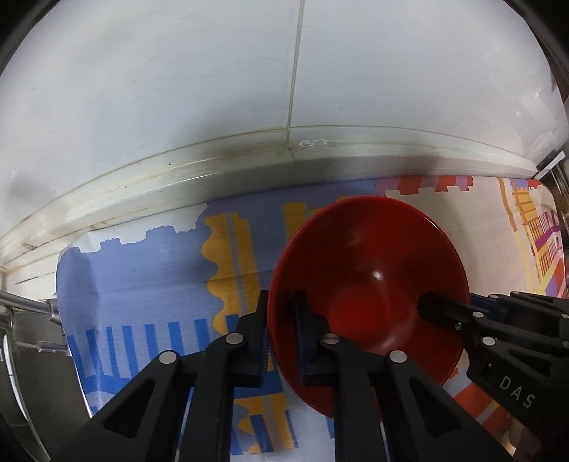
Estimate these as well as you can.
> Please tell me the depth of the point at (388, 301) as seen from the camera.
Around 0.14 m
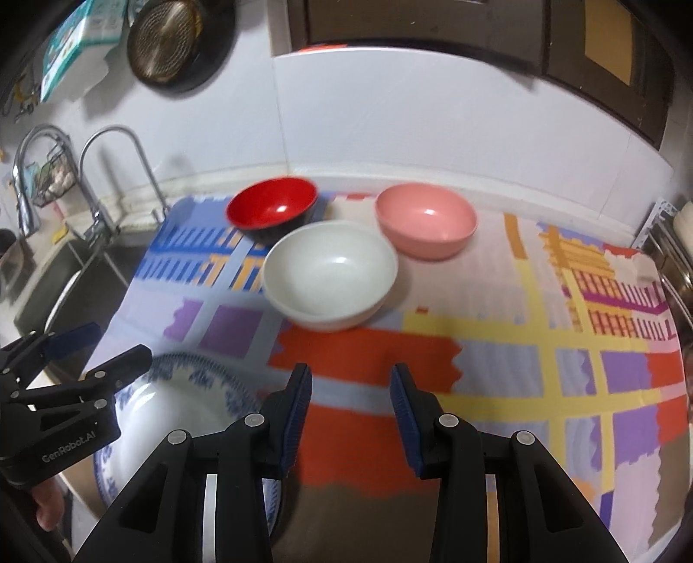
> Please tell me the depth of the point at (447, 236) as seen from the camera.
Around 0.32 m
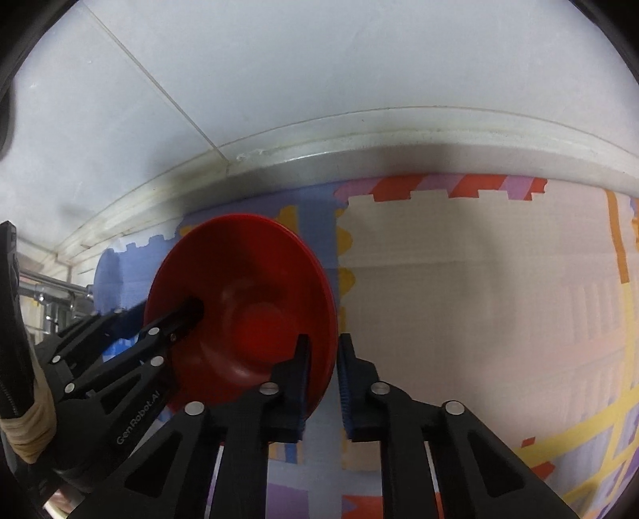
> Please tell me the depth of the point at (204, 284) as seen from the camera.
Around 0.14 m
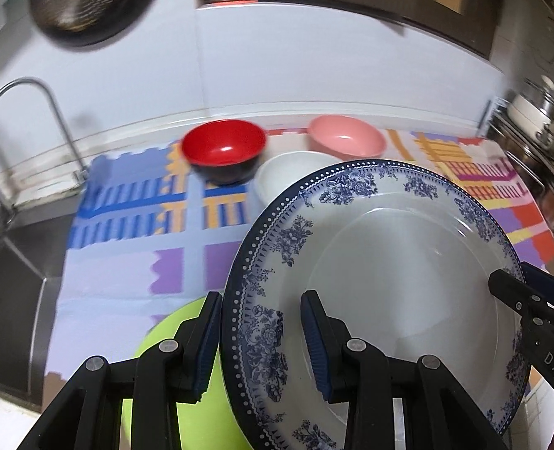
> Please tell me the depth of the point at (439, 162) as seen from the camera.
Around 0.43 m
